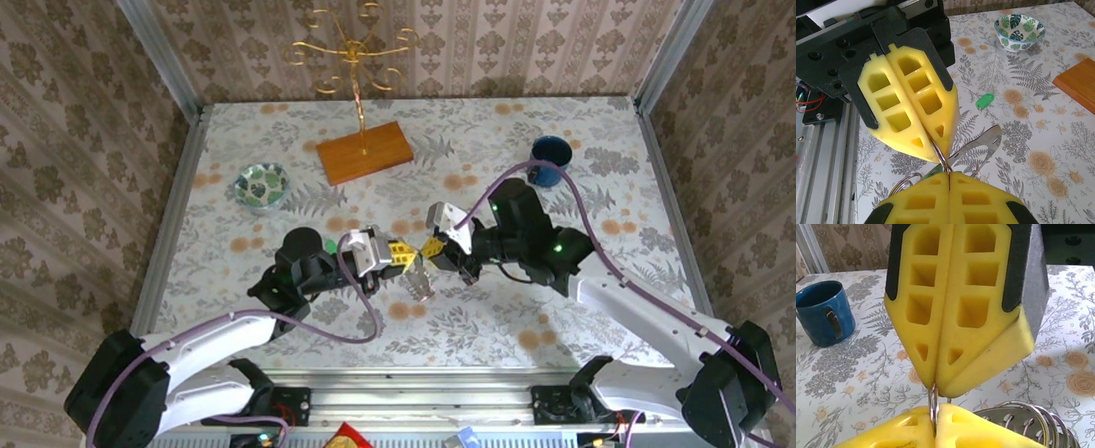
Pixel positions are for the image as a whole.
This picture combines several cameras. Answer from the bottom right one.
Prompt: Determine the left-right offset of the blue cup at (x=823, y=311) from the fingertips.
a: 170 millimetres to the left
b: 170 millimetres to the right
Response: a

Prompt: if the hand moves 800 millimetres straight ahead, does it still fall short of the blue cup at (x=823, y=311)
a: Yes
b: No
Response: b

